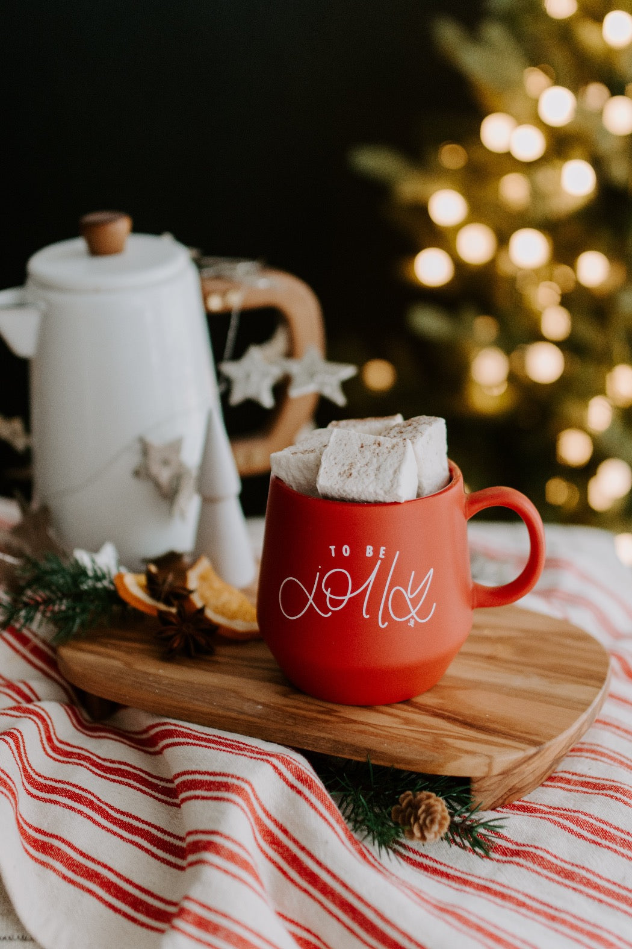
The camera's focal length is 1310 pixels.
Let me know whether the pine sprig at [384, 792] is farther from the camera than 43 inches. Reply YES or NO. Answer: NO.
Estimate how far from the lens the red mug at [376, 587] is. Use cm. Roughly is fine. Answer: 54
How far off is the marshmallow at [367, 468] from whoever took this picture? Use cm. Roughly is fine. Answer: 54
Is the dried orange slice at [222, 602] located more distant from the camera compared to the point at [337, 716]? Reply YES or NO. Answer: YES.
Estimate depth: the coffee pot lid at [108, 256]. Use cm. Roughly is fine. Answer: 69
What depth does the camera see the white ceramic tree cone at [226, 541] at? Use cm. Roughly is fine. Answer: 70
